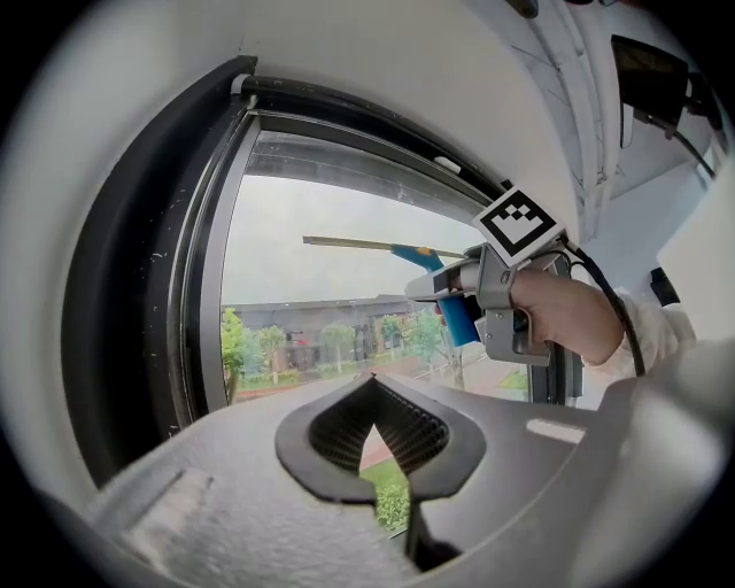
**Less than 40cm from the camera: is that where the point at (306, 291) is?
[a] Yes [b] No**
a

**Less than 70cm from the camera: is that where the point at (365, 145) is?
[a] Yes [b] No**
a

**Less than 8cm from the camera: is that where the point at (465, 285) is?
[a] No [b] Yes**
a

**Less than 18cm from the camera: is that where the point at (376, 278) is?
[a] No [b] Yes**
a

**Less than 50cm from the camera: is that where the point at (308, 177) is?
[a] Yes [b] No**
a

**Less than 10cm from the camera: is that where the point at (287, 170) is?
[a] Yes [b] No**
b

